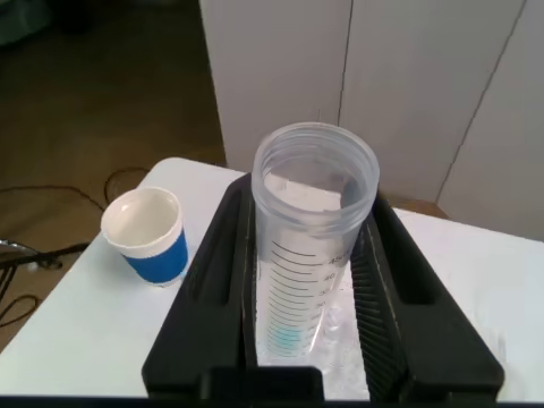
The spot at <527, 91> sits 35.3 in from the camera.
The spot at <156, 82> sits 85.2 in from the camera.
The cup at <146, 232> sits 14.4 in from the camera.
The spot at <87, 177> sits 65.8 in from the camera.
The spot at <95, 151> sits 70.3 in from the camera.
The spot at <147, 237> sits 14.4 in from the camera.
